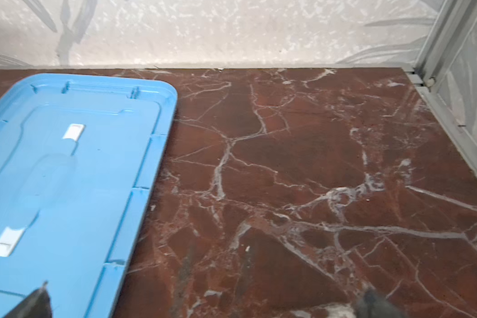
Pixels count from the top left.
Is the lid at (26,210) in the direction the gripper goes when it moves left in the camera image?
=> yes
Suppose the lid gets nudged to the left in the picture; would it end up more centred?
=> no
